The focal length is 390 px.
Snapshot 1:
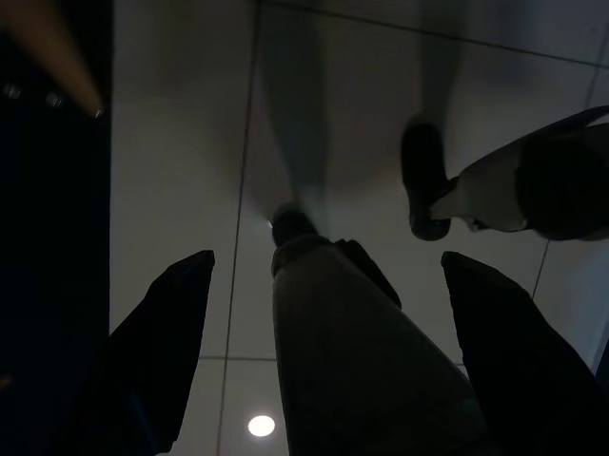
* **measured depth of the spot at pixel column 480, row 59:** 55.5 centimetres
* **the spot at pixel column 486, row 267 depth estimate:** 10.5 centimetres
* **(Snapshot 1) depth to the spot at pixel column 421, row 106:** 56.2 centimetres
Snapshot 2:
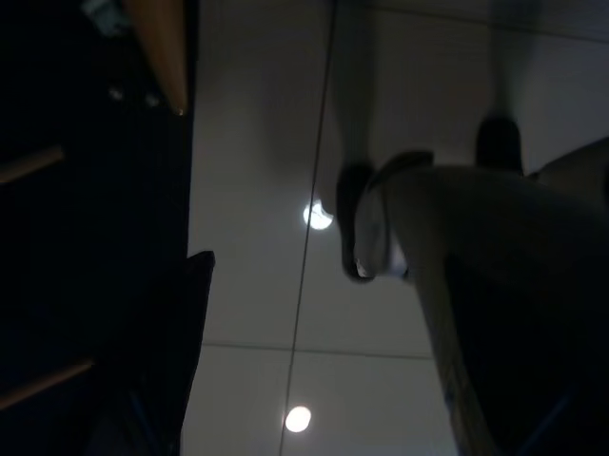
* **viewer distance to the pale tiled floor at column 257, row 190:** 57.8 centimetres
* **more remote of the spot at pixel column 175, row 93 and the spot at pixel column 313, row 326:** the spot at pixel column 313, row 326
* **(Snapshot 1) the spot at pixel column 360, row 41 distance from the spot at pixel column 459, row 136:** 20.2 centimetres
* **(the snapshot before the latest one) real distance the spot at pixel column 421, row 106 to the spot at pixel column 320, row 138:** 15.4 centimetres
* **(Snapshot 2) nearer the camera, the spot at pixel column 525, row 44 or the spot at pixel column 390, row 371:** the spot at pixel column 525, row 44
